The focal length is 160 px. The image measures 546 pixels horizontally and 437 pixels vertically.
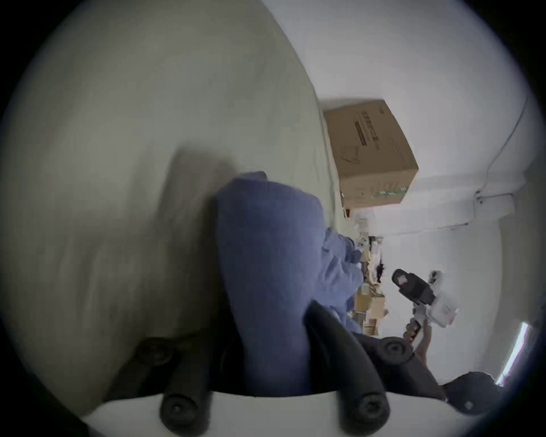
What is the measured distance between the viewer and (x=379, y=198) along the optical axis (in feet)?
3.320

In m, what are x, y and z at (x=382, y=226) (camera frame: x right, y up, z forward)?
(2.014, -0.135, 2.566)

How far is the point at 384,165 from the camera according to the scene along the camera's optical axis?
720 mm

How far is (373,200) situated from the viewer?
1.052 meters

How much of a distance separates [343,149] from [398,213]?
2.201 meters

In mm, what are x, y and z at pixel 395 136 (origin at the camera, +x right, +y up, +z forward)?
(740, 499, 708)

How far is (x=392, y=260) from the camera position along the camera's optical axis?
2.425 m

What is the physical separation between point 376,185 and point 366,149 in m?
0.224

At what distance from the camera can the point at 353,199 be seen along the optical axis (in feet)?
3.495

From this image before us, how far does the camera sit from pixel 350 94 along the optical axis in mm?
813

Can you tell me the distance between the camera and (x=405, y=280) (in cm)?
26.0

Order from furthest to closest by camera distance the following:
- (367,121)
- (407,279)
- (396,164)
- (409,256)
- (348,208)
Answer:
(409,256)
(348,208)
(367,121)
(396,164)
(407,279)

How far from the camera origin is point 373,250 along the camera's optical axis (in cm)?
222.6

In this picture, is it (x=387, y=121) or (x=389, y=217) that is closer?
(x=387, y=121)

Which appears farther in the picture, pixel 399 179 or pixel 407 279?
pixel 399 179

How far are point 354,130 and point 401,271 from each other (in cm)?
92.1

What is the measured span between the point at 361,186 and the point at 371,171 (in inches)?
5.66

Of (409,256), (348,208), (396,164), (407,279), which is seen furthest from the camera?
(409,256)

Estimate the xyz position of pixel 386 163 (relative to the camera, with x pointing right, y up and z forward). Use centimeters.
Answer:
(62.2, 30.6, 71.7)

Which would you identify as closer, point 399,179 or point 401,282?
point 401,282

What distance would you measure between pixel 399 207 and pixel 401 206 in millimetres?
49

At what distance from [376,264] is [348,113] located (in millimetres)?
2222

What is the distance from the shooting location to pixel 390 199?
1.006 metres
